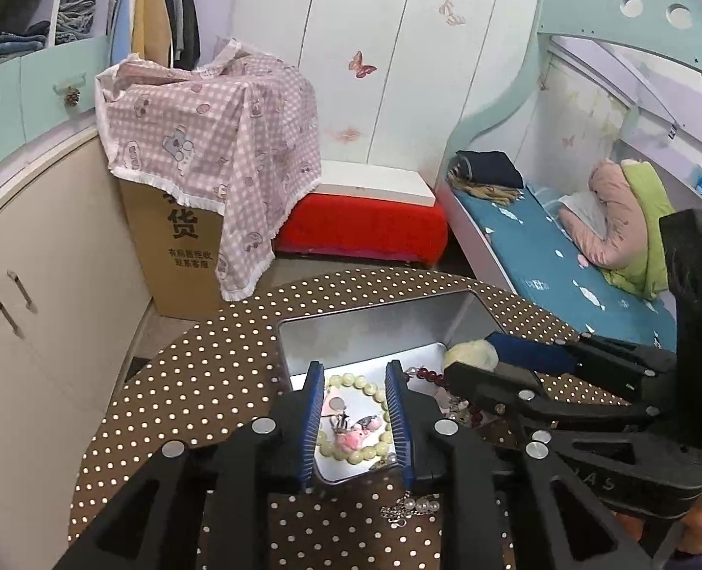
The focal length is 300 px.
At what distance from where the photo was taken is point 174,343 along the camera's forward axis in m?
0.21

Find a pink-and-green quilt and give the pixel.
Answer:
(625, 221)

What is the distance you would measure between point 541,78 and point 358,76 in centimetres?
95.6

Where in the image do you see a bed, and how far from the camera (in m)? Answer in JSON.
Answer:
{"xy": [552, 260], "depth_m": 0.991}

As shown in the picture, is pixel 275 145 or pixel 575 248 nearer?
pixel 275 145

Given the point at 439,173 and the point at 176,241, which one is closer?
the point at 176,241

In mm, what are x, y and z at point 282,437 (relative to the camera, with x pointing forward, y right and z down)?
(76, -19, 42)

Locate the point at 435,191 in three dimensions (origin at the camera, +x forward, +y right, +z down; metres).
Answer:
(1.529, 0.449, -0.504)

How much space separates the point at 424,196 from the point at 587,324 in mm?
835

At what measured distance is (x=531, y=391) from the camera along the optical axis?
10.7 cm

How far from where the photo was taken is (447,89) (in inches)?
46.24

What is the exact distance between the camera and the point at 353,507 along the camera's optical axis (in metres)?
0.15

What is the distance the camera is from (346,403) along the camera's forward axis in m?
0.20

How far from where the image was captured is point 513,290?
2.806ft

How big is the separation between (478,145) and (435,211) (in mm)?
508

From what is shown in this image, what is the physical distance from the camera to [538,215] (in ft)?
4.20

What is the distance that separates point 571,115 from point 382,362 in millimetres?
1848

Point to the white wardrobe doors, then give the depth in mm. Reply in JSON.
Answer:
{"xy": [356, 40], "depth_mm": 1014}

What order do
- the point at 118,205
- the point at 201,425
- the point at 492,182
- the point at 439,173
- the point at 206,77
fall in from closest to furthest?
the point at 201,425, the point at 118,205, the point at 206,77, the point at 492,182, the point at 439,173

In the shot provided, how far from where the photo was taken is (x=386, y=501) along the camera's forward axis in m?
0.15
